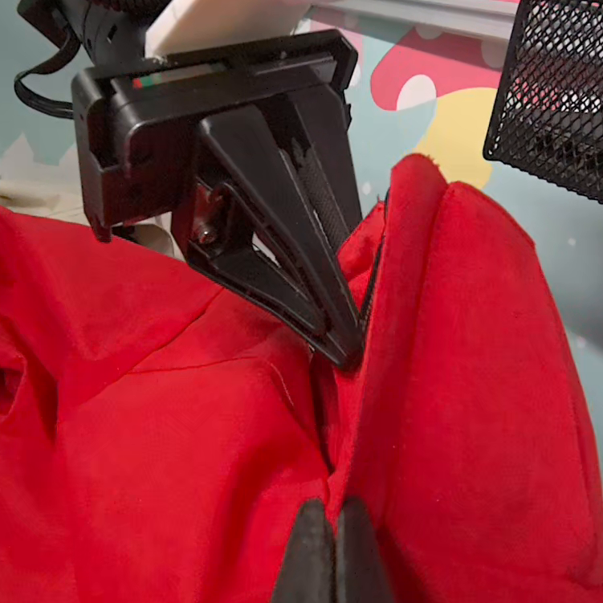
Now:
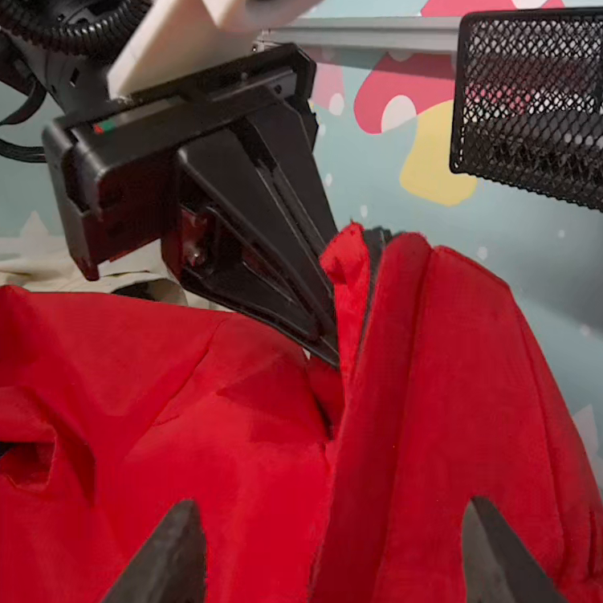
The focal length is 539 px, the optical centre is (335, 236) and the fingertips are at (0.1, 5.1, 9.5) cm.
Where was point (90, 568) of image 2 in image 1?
[47, 514]
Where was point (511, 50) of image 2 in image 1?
[565, 38]
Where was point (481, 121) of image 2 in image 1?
[524, 109]
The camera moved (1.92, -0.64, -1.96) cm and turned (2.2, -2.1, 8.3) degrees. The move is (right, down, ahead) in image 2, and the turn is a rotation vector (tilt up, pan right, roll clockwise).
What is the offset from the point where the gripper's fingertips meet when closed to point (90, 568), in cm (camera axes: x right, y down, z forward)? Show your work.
Match in image 1: (47, 514)
Lens distortion: small
Corrected for the turn = (47, 514) rotated by (-2.2, 2.1, -8.3) degrees = (110, 573)
Disparity in x = 110 - 90 = 20 px
Pixels from centre = 110 - 335 = -225 px
Depth = (focal length * move right - pixels from centre * move ahead) / disparity = (539 * 1.92 - (-225) * (-1.96)) / 20 = (1034.88 - 441) / 20 = 593.88 / 20 = 29.7 cm
Right of the camera: about -13.5 cm
Down from the camera: about 17.2 cm
From the fingertips = (right, down, depth) - fingertips = (-13.5, 17.2, 29.7) - (0.1, 5.1, 9.5) = (-13.6, 12.1, 20.2) cm
If I closed now, would that point be between the fingertips? no
